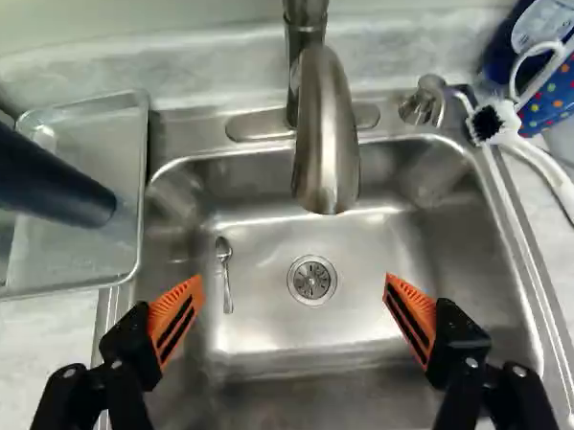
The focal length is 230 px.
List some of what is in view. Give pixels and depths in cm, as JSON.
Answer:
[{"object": "faucet", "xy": [328, 131], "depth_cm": 15.4}, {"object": "sink", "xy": [359, 323], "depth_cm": 45.4}, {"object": "small spoon", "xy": [226, 276], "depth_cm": 50.7}, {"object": "white-handled brush", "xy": [541, 160], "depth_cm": 34.2}, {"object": "cup", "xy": [38, 179], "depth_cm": 24.5}]

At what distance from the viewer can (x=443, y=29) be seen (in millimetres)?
352

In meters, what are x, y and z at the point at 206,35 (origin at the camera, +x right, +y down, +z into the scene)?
(-0.117, -0.261, 0.346)

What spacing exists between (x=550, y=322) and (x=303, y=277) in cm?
38.8

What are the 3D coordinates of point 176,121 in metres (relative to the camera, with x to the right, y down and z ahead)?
(-0.194, -0.164, 0.413)

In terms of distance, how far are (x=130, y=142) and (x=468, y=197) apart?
22.96 inches

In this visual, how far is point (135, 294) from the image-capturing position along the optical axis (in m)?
0.322

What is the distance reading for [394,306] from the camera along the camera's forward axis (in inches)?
6.24

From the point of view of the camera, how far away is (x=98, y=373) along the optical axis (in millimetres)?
100

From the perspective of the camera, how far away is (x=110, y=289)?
1.069ft

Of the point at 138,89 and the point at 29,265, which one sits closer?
the point at 29,265

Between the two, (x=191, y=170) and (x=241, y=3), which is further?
(x=191, y=170)

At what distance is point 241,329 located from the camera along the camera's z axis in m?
0.462

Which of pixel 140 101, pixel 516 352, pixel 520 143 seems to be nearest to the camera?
pixel 516 352

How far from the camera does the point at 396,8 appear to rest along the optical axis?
0.345 meters

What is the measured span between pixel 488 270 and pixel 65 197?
587mm

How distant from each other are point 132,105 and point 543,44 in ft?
2.015

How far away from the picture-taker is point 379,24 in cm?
34.6
